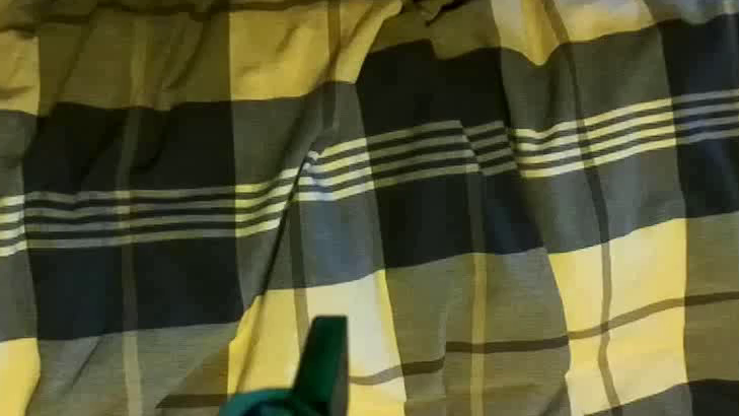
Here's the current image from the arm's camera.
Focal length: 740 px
The z-distance from the camera to the spot at pixel column 140, row 35 is 0.533 meters.
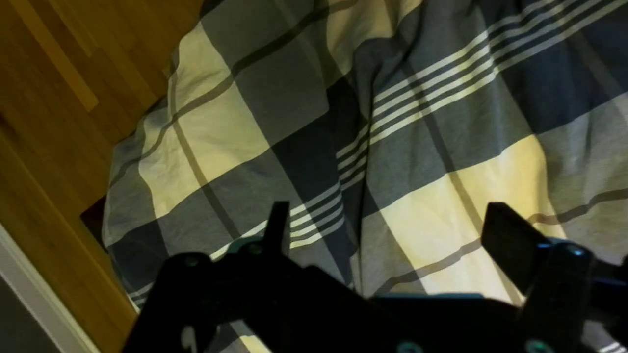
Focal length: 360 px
The z-distance from the camera to the floor located at column 54, row 137 is 1.290 meters.
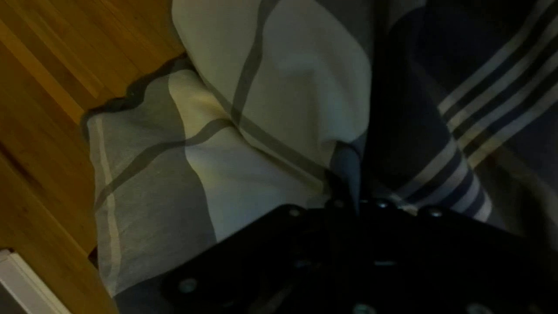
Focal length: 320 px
The z-distance from the camera to the spot at pixel column 110, row 95 is 1.055 meters.
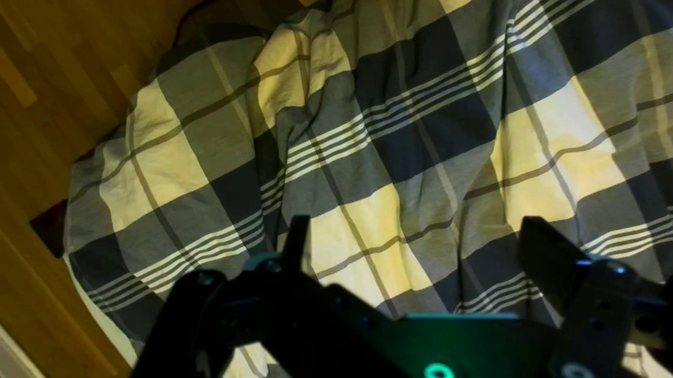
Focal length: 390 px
The z-distance from the camera to the wooden floor located at column 58, row 100 is 1.236 meters.
